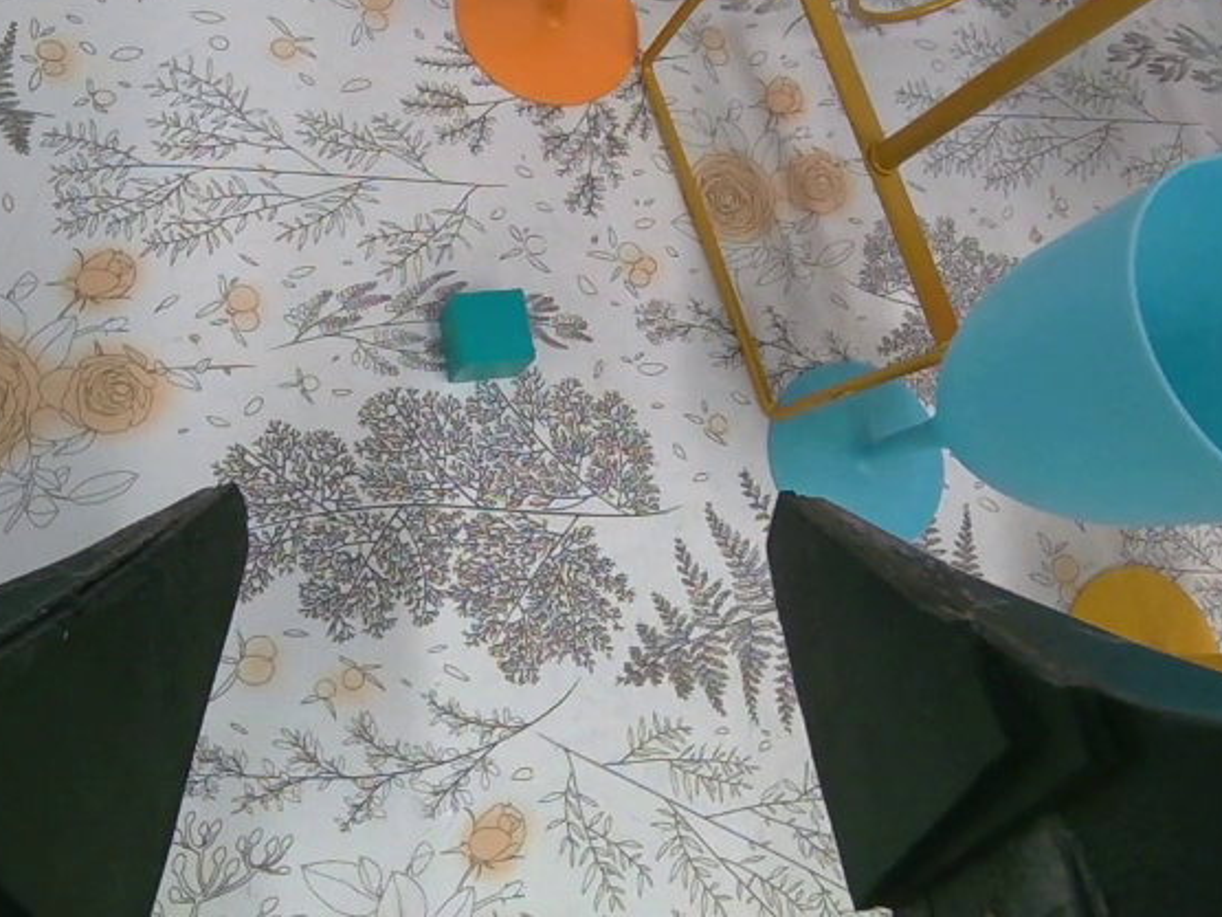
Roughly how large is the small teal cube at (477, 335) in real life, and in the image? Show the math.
True size ≈ 3.0 cm
Edge pixels: (441, 340), (531, 329)
Size in the image = √((531 − 441)² + (340 − 329)²) = 91 px
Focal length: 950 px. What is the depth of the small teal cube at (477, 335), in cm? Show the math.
Depth = focal length × true size / size in the image = 950 × 3.0 / 91 = 31.3 cm
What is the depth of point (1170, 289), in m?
0.252
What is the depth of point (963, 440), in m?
0.262
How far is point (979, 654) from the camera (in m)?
0.085
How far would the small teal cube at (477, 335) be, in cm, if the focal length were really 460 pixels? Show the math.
Depth = focal length × true size / size in the image = 460 × 3.0 / 91 = 15.2 cm
